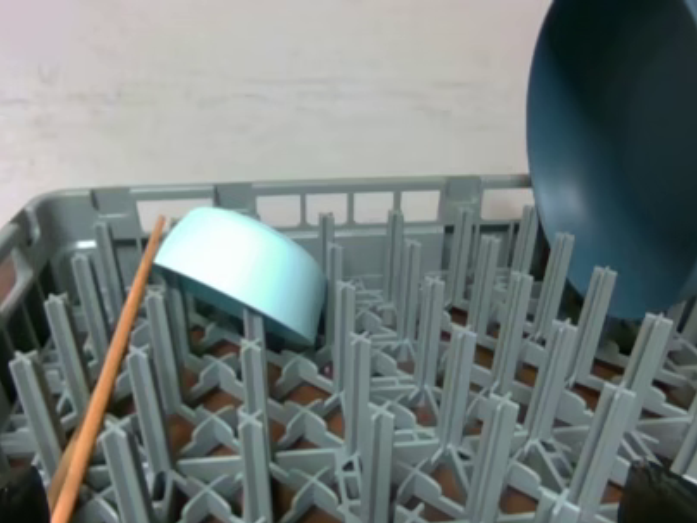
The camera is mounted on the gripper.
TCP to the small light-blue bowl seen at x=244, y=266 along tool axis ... 0.219m
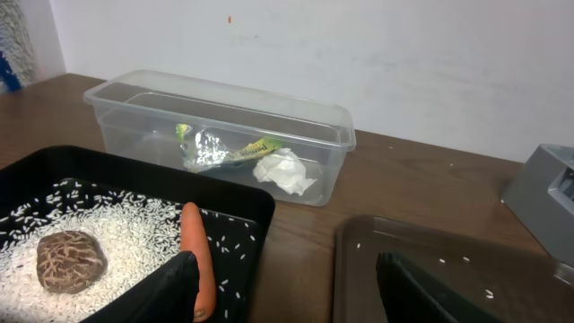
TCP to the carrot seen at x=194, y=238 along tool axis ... 0.145m
